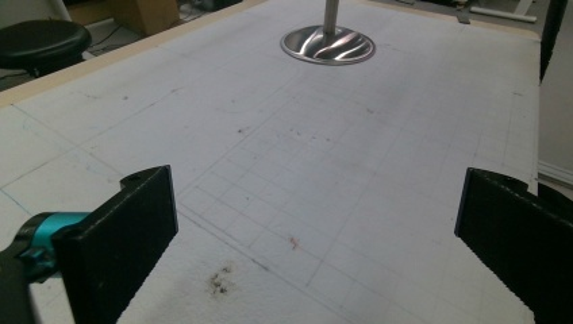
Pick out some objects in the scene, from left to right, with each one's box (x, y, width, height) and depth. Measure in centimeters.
black round stool: [0, 20, 92, 57]; 93.8 cm
silver metal stand: [281, 0, 95, 65]; 44.5 cm

